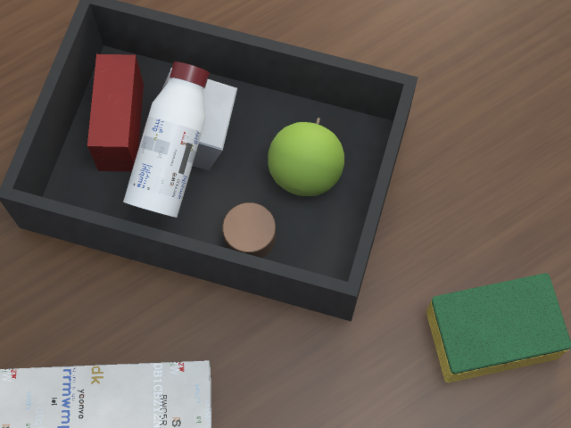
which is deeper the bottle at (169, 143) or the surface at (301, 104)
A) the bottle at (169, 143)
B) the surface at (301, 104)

B

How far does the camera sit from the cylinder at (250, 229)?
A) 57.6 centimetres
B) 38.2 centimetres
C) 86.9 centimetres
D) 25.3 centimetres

C

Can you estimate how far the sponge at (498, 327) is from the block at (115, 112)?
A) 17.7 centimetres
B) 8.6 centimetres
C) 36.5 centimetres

C

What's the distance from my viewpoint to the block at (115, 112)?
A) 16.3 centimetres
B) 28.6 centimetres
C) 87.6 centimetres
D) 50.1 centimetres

C

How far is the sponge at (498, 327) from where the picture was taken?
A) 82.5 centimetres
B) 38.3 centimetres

A

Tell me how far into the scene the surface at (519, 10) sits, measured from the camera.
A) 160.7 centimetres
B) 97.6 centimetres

B

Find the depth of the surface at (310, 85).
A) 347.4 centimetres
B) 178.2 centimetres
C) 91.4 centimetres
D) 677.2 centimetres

C

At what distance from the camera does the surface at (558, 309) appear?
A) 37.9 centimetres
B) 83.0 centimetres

B

